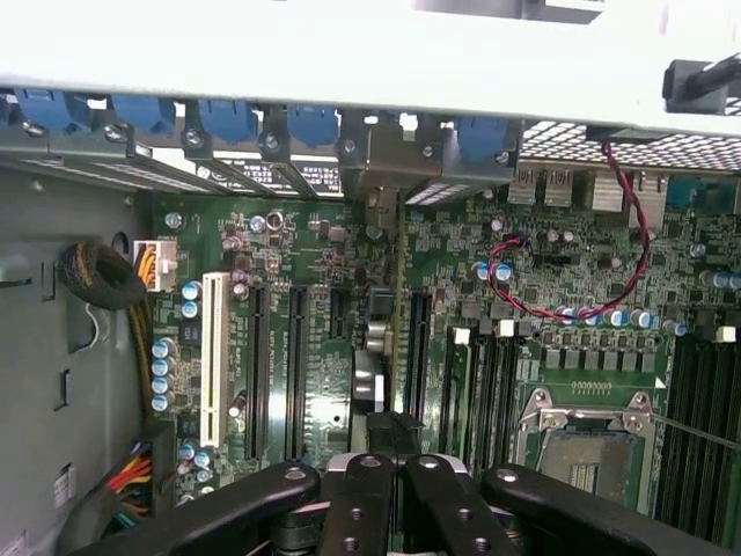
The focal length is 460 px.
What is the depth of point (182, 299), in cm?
22.9
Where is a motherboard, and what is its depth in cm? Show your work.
Position in the image: (294, 294)
Endpoints: (156, 347), (676, 347)
Size in pixels = 676 − 156 = 520 px
True size ≈ 27.1 cm
Depth = focal length × true size ÷ size in pixels = 460 × 27.1 ÷ 520 = 24.0 cm
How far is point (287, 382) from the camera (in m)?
0.235
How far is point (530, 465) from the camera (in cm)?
24.4
